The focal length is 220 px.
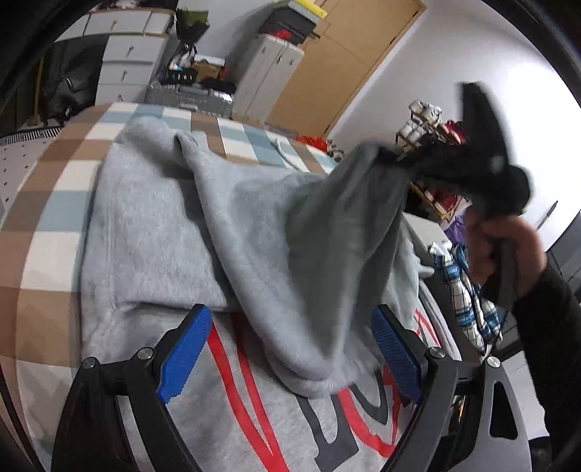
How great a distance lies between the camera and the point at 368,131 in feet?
5.81

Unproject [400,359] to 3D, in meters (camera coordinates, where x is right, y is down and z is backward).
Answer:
(0.044, 0.044, -0.074)

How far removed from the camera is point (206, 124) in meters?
0.47

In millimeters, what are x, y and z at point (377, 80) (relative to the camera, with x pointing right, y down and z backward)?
(842, -1620, -1587)

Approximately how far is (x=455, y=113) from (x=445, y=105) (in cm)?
11.4

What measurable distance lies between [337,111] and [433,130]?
46.81 inches

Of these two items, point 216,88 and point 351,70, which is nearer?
point 216,88

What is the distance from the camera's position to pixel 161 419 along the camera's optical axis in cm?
3.9

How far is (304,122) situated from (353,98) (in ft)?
1.90

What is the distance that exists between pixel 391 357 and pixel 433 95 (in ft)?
6.66

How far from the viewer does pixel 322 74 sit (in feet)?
5.23

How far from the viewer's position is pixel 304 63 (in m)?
1.45

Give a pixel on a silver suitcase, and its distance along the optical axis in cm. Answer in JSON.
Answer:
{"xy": [189, 96], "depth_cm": 87.5}

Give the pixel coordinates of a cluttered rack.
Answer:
(431, 145)

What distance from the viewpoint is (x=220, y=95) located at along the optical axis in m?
0.96

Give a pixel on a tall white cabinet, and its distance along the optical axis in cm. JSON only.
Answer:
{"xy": [267, 78], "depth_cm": 112.2}

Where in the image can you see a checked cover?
(54, 189)

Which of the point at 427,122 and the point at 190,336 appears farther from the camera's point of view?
the point at 427,122

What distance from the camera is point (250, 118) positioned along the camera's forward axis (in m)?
1.34

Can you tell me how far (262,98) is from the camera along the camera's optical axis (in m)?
1.24

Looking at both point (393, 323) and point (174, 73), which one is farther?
point (174, 73)

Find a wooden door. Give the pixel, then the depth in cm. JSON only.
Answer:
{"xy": [345, 69], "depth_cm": 158.7}
